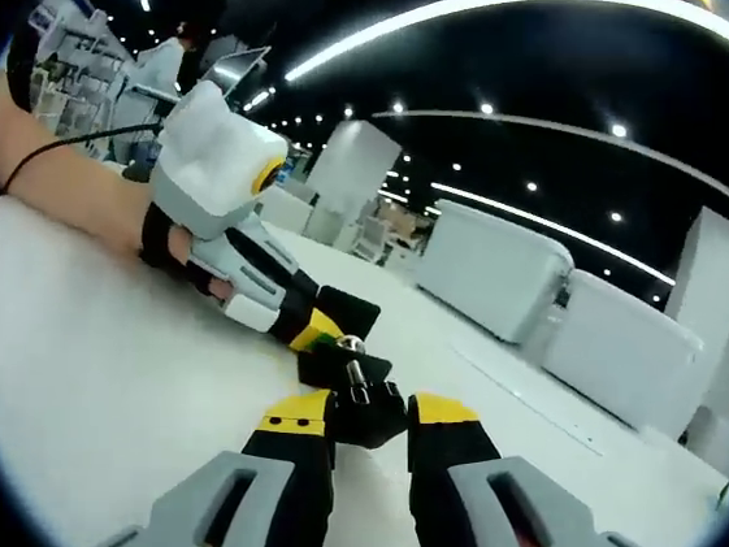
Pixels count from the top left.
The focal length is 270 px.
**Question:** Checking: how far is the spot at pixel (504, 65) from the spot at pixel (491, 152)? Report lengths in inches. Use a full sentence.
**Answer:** The distance from the spot at pixel (504, 65) to the spot at pixel (491, 152) is 76.3 inches.

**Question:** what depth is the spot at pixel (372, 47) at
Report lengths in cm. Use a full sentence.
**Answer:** The spot at pixel (372, 47) lies at roughly 257.9 centimeters from the camera.

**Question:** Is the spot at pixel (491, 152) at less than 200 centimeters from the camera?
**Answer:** No

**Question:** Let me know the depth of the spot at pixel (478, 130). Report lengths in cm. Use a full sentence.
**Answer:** The depth of the spot at pixel (478, 130) is 347.8 centimeters.

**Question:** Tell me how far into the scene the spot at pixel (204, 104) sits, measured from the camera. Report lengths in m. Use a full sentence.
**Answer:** The z-distance from the camera to the spot at pixel (204, 104) is 0.110 meters.

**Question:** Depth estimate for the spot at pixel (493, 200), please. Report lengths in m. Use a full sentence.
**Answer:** Measured from the camera, the spot at pixel (493, 200) is 4.237 meters away.

